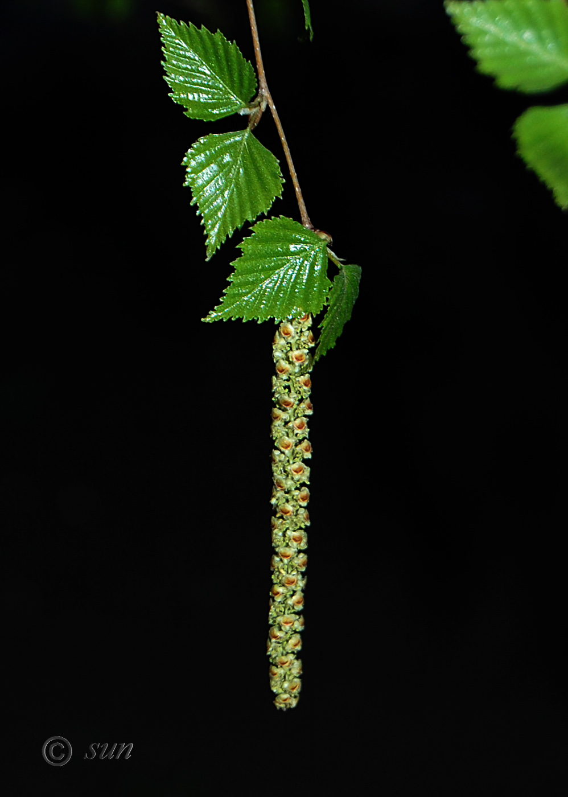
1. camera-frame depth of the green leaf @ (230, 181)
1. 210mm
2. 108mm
1. 210mm
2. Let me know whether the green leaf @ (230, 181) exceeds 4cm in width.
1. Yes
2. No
2. No
